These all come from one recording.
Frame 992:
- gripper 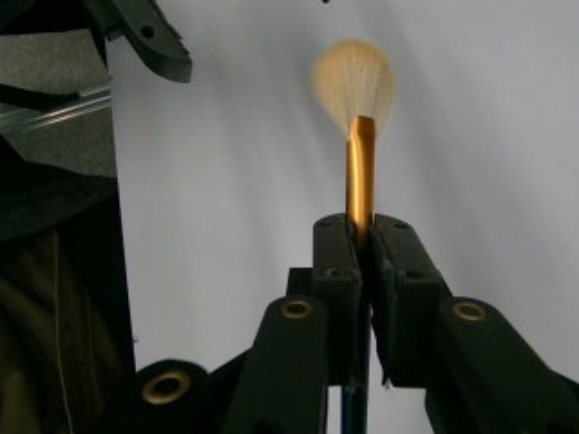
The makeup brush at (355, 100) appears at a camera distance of 0.087m.
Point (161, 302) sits 0.232m from the camera.
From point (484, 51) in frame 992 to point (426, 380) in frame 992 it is 0.264m.
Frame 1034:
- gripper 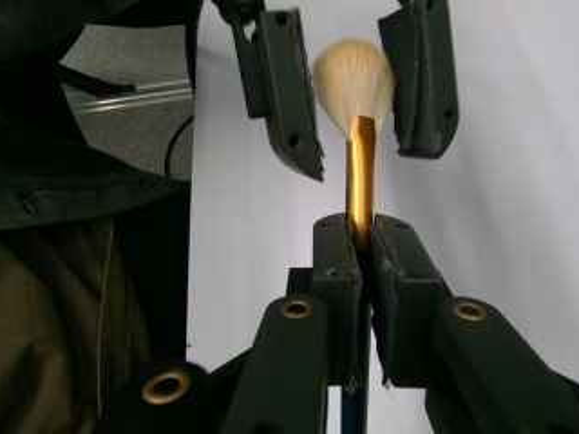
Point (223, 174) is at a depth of 0.282m.
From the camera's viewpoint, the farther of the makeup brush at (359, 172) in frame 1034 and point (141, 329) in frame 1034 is point (141, 329) in frame 1034.
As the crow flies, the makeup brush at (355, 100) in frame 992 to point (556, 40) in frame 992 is 0.259m.
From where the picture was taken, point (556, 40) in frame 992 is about 0.256m away.
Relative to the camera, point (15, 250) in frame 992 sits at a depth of 0.341m.
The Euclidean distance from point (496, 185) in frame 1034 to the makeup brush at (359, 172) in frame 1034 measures 0.197m.
